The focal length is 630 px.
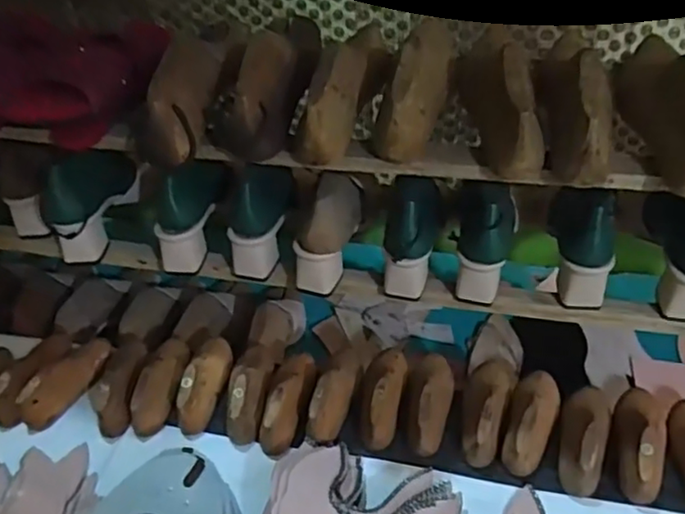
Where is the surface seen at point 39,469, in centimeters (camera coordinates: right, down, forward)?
(-34.4, 24.1, 71.6)

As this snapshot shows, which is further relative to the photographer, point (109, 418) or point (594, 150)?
point (109, 418)

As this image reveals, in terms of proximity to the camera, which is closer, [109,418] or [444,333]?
[109,418]

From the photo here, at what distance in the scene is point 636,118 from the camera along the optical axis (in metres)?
0.630

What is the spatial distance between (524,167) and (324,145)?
18.5 cm

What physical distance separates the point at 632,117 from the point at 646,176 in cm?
9.1

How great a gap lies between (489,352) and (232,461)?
0.441 m

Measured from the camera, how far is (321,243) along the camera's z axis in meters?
0.707

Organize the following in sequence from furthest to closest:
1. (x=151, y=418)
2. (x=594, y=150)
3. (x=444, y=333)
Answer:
1. (x=444, y=333)
2. (x=151, y=418)
3. (x=594, y=150)

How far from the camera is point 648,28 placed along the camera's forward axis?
81.7 cm

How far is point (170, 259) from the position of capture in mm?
767

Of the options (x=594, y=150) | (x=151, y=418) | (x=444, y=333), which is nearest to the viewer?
(x=594, y=150)

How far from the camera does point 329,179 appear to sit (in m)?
0.713

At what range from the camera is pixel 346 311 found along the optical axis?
41.53 inches

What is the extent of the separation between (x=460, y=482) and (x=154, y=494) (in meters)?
0.317

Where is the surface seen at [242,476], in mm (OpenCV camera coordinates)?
(-112, 246, 706)

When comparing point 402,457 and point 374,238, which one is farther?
point 374,238

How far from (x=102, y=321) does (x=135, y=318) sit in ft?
0.313

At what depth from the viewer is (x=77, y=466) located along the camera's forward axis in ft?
2.415

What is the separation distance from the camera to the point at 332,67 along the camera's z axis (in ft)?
1.990

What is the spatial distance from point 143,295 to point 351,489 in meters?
0.492

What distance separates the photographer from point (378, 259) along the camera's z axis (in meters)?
0.745

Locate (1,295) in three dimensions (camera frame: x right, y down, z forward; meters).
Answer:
(-0.558, 0.064, 1.033)
